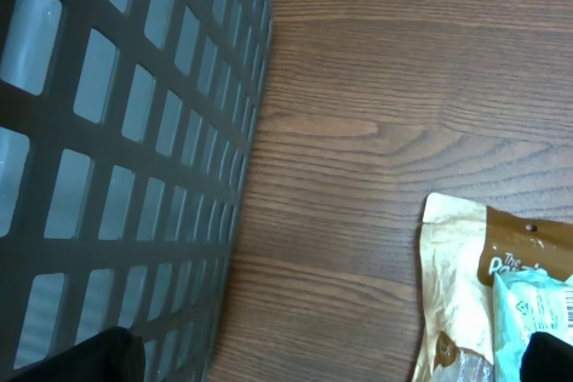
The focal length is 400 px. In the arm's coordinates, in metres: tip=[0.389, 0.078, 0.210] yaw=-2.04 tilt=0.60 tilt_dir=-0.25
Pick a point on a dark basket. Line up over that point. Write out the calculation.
Dark basket: pixel (82, 175)
Going straight down, the gripper lands at: (361, 290)
Gap right in the picture ≈ -0.072 m
Gap up in the picture ≈ 0.047 m
Picture right, in the arm's axes = (cos(yaw), sin(yaw)) = (cos(-2.04), sin(-2.04)) = (-0.452, -0.892)
Picture up, in the arm's axes = (-sin(yaw), cos(yaw)) = (0.892, -0.452)
Move = gap right × picture right + gap up × picture up = -0.072 × (-0.452, -0.892) + 0.047 × (0.892, -0.452) = (0.074, 0.043) m
Target = tip + move = (0.389, 0.078) + (0.074, 0.043) = (0.463, 0.121) m
Distance to move = √(0.074² + 0.043²) = 0.086 m
Lined up to begin with (within 0.02 m)? 0.086 ≥ 0.02, so no
